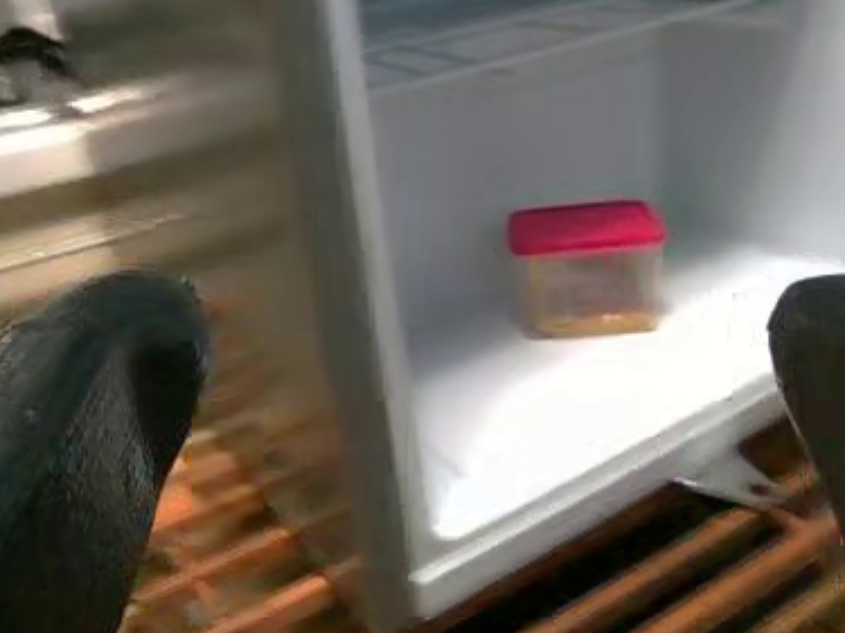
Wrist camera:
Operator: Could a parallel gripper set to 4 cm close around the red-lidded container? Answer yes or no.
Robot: No.
